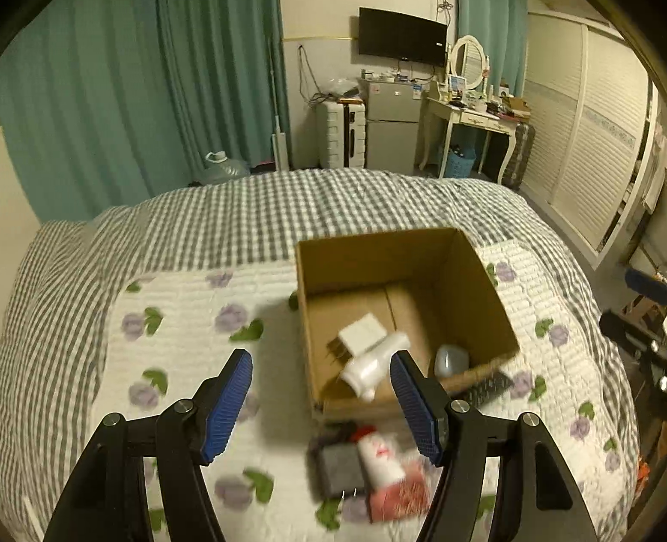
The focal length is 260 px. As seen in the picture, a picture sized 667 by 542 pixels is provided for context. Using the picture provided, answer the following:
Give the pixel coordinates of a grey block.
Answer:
[341,467]

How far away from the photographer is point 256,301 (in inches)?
14.00

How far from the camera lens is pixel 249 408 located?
0.27 meters

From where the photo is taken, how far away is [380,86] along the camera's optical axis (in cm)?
144.0

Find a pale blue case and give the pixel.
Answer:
(452, 360)

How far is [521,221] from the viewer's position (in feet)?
1.55

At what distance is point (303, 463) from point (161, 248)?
0.41 m

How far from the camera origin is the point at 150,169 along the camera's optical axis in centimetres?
127.0

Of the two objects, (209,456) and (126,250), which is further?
(126,250)

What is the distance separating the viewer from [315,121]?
1.92 metres

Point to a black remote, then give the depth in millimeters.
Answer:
(486, 386), 279 millimeters

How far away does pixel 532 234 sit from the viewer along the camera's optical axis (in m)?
0.44

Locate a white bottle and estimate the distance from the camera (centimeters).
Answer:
(373,364), 28.1 centimeters

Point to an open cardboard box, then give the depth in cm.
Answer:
(480, 289), 28.7 cm

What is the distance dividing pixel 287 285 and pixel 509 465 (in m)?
0.35

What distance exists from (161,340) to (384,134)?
1.88 meters

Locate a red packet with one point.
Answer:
(401,495)

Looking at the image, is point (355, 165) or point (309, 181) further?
point (355, 165)

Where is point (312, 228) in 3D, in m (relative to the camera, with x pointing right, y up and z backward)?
(-0.035, 0.072, -0.440)

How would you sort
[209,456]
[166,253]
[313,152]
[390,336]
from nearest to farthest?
1. [209,456]
2. [390,336]
3. [166,253]
4. [313,152]

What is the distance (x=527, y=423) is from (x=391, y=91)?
194.3cm

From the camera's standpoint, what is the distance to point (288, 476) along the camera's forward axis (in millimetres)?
215

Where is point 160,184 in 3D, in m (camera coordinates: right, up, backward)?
(-1.142, 0.604, -1.420)
